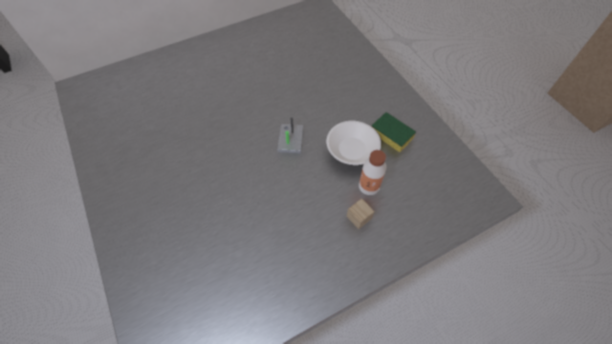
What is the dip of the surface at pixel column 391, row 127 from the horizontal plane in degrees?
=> 0
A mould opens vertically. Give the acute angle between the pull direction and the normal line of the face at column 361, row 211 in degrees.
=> 0
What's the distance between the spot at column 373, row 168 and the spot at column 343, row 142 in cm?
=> 16
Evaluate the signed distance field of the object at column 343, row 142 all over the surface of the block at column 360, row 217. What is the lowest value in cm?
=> 8
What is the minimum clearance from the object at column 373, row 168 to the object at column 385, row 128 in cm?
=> 9
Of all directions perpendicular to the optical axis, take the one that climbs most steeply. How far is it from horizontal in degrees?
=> 31
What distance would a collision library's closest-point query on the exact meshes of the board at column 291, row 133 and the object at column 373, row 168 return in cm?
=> 15
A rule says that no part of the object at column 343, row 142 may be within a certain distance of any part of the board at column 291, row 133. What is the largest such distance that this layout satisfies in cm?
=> 6
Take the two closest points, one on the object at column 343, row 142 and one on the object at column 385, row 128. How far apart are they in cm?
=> 1
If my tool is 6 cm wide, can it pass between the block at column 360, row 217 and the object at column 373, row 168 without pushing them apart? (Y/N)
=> N
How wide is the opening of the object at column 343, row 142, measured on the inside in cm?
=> 11
